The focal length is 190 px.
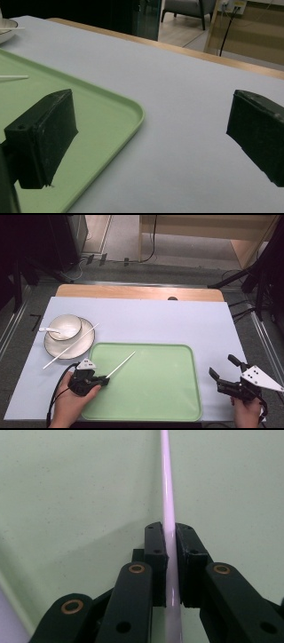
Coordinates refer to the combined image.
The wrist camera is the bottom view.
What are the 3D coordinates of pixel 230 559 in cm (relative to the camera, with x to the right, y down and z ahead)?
(5.8, 1.5, 12.4)

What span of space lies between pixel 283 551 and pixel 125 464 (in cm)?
13.1

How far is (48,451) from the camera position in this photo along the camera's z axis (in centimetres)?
11.5

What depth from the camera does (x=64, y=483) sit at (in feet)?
0.365

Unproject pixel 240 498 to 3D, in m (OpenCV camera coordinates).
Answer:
(0.075, -0.029, 0.144)

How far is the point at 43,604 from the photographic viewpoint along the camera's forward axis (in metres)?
0.091

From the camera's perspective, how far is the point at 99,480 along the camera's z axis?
0.385 feet

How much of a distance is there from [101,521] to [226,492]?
9.5 cm

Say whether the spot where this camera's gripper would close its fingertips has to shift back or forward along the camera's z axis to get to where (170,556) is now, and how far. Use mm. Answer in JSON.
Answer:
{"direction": "back", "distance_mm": 21}

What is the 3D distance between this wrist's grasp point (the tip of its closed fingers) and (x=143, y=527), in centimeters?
1.5

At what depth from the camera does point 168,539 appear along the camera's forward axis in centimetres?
9.4

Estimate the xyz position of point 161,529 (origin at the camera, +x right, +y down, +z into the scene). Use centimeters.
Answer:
(1.0, -0.4, 9.6)

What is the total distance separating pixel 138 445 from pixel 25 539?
0.093 metres

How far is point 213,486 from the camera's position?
14.0 cm

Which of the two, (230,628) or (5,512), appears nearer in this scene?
(230,628)

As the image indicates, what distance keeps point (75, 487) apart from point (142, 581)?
74mm

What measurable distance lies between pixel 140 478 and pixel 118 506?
0.026m

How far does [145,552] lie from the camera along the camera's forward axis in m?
0.077

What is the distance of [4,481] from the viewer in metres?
0.103

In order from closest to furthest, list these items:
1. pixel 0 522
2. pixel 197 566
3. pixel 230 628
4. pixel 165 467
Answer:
1. pixel 230 628
2. pixel 197 566
3. pixel 0 522
4. pixel 165 467

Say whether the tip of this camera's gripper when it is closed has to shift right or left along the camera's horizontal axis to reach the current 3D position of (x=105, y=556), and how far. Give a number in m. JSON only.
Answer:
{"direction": "left", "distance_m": 0.033}

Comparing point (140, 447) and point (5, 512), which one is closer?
point (5, 512)

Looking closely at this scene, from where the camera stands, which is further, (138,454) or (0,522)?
(138,454)

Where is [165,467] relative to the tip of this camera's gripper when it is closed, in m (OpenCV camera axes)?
(0.003, -0.049, 0.020)

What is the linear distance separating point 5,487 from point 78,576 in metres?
0.060

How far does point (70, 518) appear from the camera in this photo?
106 mm

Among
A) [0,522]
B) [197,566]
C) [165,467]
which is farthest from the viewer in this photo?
[165,467]
